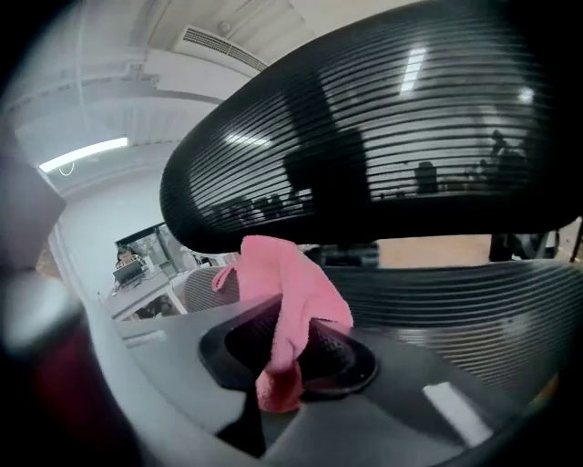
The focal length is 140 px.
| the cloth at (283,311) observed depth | 88 millimeters. |
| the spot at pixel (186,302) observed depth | 199 millimeters. |
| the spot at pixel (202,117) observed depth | 1782 millimeters. |
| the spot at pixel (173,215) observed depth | 130 millimeters. |
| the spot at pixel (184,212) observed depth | 133 millimeters. |
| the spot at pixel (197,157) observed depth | 105 millimeters. |
